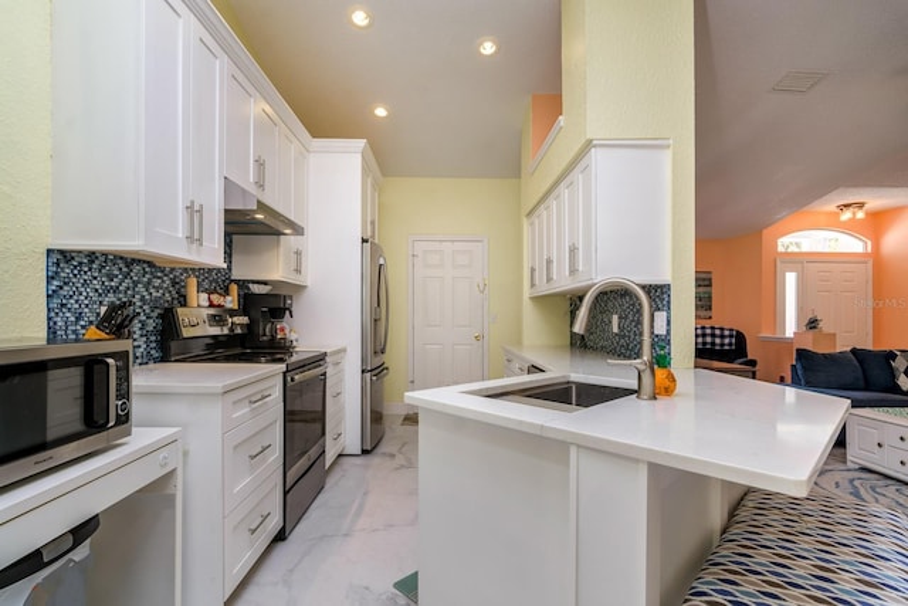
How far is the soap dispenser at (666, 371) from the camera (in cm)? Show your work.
Endpoints: (663, 345), (666, 397)
Real span ≈ 17.4 cm
Apparent span = √((666 - 663)² + (397 - 345)²) = 52 px
Focal length ≈ 380 px
Depth = focal length × real span / apparent span = 380 × 17.4 / 52 = 127.2 cm
